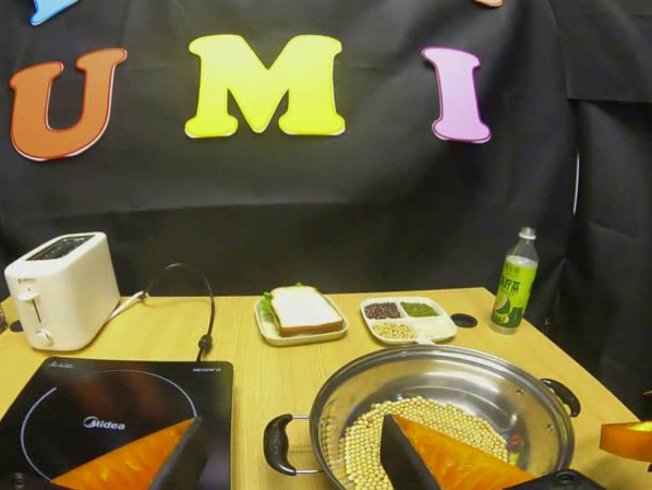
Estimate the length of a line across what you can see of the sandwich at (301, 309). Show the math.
Physical span ≈ 11.1 cm
Edge pixels: (266, 312), (333, 307)
Span in the image = √((333 − 266)² + (312 − 307)²) = 67 px
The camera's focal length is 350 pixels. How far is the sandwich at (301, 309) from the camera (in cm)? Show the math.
Distance from the camera = focal length × physical span ÷ span in the image = 350 × 11.1 ÷ 67 = 58.0 cm
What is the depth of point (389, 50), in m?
0.636
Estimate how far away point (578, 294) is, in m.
0.758
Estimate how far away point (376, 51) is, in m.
0.637
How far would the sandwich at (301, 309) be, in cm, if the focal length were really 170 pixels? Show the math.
Distance from the camera = focal length × physical span ÷ span in the image = 170 × 11.1 ÷ 67 = 28.2 cm
